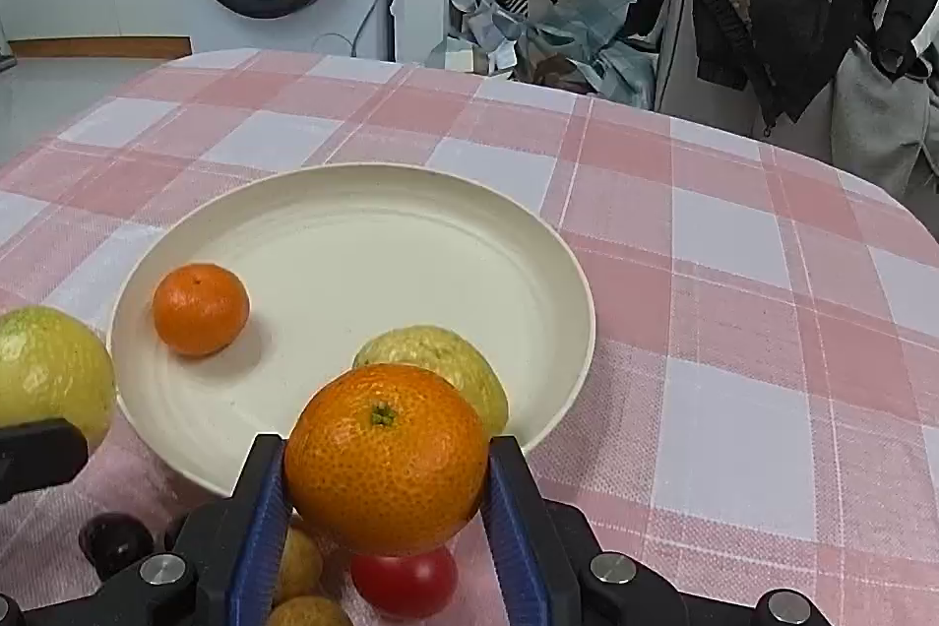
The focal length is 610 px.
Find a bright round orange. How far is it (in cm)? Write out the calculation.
Location: (387, 460)
Edges: (284, 460), (486, 460)
Size in pixels = 486 - 284 = 202 px
True size ≈ 3.7 cm
Depth = focal length · true size / size in pixels = 610 · 3.7 / 202 = 11.2 cm
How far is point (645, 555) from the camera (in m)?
0.179
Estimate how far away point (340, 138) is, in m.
0.388
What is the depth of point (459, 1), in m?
1.323
